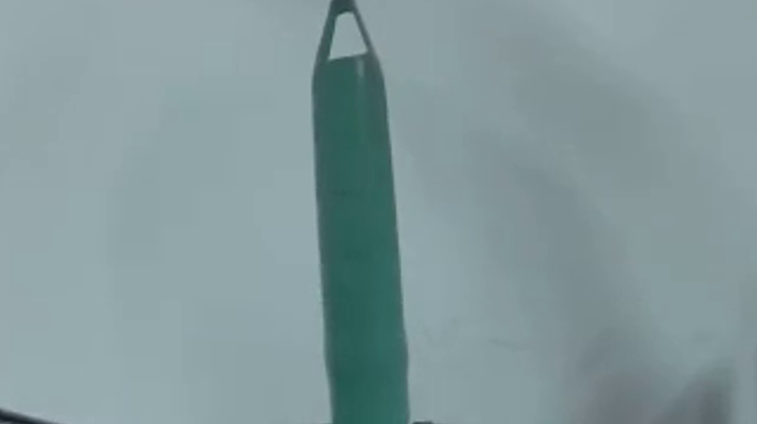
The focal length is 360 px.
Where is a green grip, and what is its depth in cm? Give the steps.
Location: (361, 248)
Edge pixels: (319, 223), (397, 218)
Apparent size = √((397 − 319)² + (223 − 218)²) = 78 px
Physical size ≈ 2.2 cm
Distance from the camera = focal length × physical size ÷ apparent size = 360 × 2.2 ÷ 78 = 10.2 cm
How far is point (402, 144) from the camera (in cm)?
36.7
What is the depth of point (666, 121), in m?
0.349
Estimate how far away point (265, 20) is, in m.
0.380
